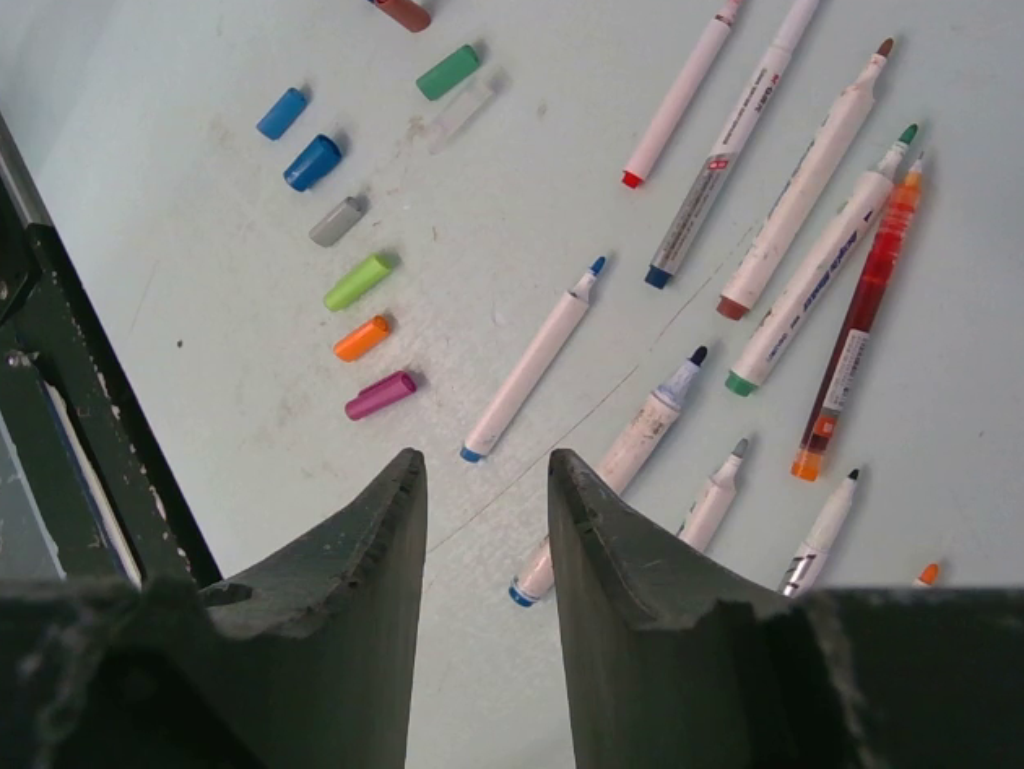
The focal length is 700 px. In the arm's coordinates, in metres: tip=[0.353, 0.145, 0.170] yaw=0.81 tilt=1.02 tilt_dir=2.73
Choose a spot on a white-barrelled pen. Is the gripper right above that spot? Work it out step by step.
White-barrelled pen: at (571, 306)
Going straight down, the gripper lands at: (679, 435)
Gap right in the picture ≈ -0.042 m
Gap up in the picture ≈ 0.056 m
Picture right, in the arm's axes = (cos(yaw), sin(yaw)) = (cos(0.81), sin(0.81)) = (0.689, 0.724)
Picture up, in the arm's axes = (-sin(yaw), cos(yaw)) = (-0.724, 0.689)
Move = gap right × picture right + gap up × picture up = -0.042 × (0.689, 0.724) + 0.056 × (-0.724, 0.689) = (-0.069, 0.008) m
Target = tip + move = (0.353, 0.145) + (-0.069, 0.008) = (0.284, 0.153) m
Distance to move = √((-0.069)² + 0.008²) = 0.069 m
Lined up (within 0.02 m)? 0.069 ≥ 0.02, so no
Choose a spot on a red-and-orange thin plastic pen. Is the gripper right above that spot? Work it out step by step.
Red-and-orange thin plastic pen: at (849, 350)
Going straight down, the gripper lands at: (679, 435)
Gap right in the picture ≈ 0.064 m
Gap up in the picture ≈ 0.031 m
Picture right, in the arm's axes = (cos(yaw), sin(yaw)) = (cos(0.81), sin(0.81)) = (0.689, 0.724)
Picture up, in the arm's axes = (-sin(yaw), cos(yaw)) = (-0.724, 0.689)
Move = gap right × picture right + gap up × picture up = 0.064 × (0.689, 0.724) + 0.031 × (-0.724, 0.689) = (0.022, 0.068) m
Target = tip + move = (0.353, 0.145) + (0.022, 0.068) = (0.375, 0.213) m
Distance to move = √(0.022² + 0.068²) = 0.071 m
Lined up (within 0.02 m)? 0.071 ≥ 0.02, so no
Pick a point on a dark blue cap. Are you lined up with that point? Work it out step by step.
Dark blue cap: at (317, 160)
Going straight down, the gripper lands at: (679, 435)
Gap right in the picture ≈ -0.184 m
Gap up in the picture ≈ 0.145 m
Picture right, in the arm's axes = (cos(yaw), sin(yaw)) = (cos(0.81), sin(0.81)) = (0.689, 0.724)
Picture up, in the arm's axes = (-sin(yaw), cos(yaw)) = (-0.724, 0.689)
Move = gap right × picture right + gap up × picture up = -0.184 × (0.689, 0.724) + 0.145 × (-0.724, 0.689) = (-0.232, -0.033) m
Target = tip + move = (0.353, 0.145) + (-0.232, -0.033) = (0.121, 0.112) m
Distance to move = √((-0.232)² + (-0.033)²) = 0.234 m
Lined up (within 0.02 m)? 0.234 ≥ 0.02, so no
